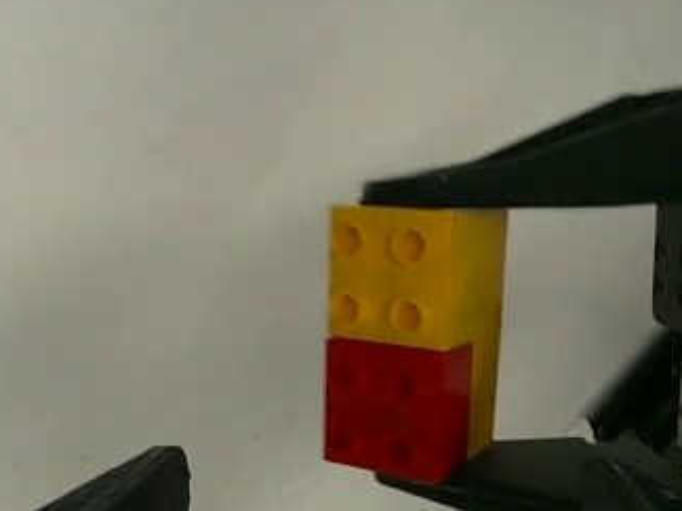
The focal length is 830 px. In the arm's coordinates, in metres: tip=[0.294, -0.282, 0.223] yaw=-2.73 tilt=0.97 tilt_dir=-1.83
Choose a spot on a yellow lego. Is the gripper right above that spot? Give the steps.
Yellow lego: pixel (413, 276)
Where the gripper would land: (20, 348)
Gap right in the image ≈ 0.035 m
Gap up in the image ≈ 0.032 m
Image right, in the arm's axes = (cos(yaw), sin(yaw)) = (cos(-2.73), sin(-2.73)) = (-0.916, -0.400)
Image up, in the arm's axes = (-sin(yaw), cos(yaw)) = (0.400, -0.916)
Move = gap right · image right + gap up · image up = 0.035 · (-0.916, -0.400) + 0.032 · (0.400, -0.916) = (-0.019, -0.043) m
Goal = tip + move = (0.294, -0.282) + (-0.019, -0.043) = (0.275, -0.325) m
Length of the move = √((-0.019)² + (-0.043)²) = 0.047 m
Lined up (within 0.02 m)? 0.047 ≥ 0.02, so no
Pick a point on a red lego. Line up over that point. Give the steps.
Red lego: pixel (396, 402)
Where the gripper would land: (20, 348)
Gap right in the image ≈ 0.033 m
Gap up in the image ≈ 0.002 m
Image right, in the arm's axes = (cos(yaw), sin(yaw)) = (cos(-2.73), sin(-2.73)) = (-0.916, -0.400)
Image up, in the arm's axes = (-sin(yaw), cos(yaw)) = (0.400, -0.916)
Move = gap right · image right + gap up · image up = 0.033 · (-0.916, -0.400) + 0.002 · (0.400, -0.916) = (-0.029, -0.015) m
Goal = tip + move = (0.294, -0.282) + (-0.029, -0.015) = (0.265, -0.297) m
Length of the move = √((-0.029)² + (-0.015)²) = 0.033 m
Lined up to begin with (within 0.02 m)? 0.033 ≥ 0.02, so no
